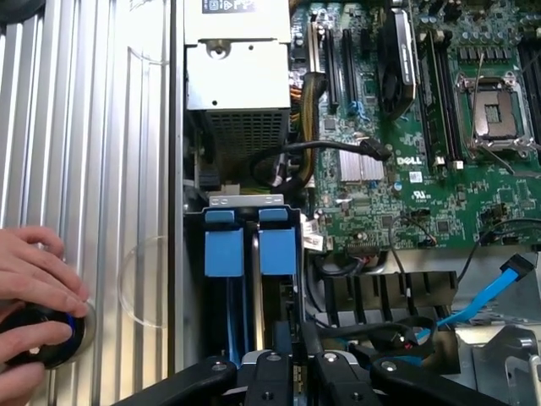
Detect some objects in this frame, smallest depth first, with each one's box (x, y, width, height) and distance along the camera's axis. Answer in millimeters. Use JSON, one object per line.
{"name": "black power cable", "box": [249, 138, 142, 50], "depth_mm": 269}
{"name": "black cooling fan", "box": [378, 8, 38, 112], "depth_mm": 304}
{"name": "black power cable", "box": [314, 255, 50, 22], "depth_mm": 319}
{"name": "black power cable", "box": [304, 255, 21, 58], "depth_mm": 329}
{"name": "silver heatsink", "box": [339, 151, 46, 32], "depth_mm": 336}
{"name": "green computer motherboard", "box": [291, 0, 250, 255], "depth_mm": 373}

